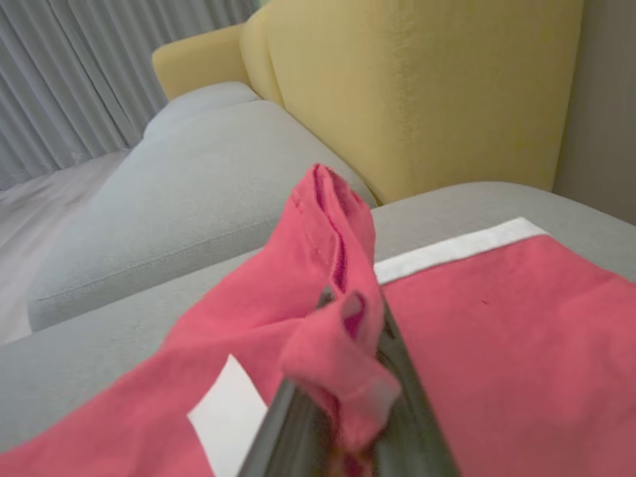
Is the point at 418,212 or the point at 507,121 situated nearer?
the point at 418,212

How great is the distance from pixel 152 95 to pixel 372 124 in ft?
10.507

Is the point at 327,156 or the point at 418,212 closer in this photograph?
the point at 418,212

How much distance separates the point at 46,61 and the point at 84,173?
969 millimetres

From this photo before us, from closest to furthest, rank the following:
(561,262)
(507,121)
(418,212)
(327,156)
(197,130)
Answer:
(561,262) < (418,212) < (507,121) < (327,156) < (197,130)

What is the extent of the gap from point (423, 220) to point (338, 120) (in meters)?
0.406

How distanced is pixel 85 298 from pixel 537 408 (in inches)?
20.98

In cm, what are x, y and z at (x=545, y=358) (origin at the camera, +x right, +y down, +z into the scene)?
(9.9, 5.2, 12.8)

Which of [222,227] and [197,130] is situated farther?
[197,130]

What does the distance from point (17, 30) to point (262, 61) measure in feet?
8.174

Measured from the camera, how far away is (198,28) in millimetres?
2966

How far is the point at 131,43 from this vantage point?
290.1cm

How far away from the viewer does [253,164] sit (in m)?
0.623

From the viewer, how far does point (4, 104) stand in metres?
2.855

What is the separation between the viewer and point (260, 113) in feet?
3.491

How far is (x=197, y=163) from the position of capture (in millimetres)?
687

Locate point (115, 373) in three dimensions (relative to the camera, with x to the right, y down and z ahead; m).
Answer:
(-0.140, 0.094, 0.230)

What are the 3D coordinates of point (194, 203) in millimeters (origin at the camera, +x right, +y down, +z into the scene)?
(-192, -53, 538)

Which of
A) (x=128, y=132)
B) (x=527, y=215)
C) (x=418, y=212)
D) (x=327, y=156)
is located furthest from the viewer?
(x=128, y=132)

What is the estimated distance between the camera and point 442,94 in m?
0.421

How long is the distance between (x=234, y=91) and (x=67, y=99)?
2011mm

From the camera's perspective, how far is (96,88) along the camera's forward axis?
2.973 metres

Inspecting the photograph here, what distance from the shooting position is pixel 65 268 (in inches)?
19.31
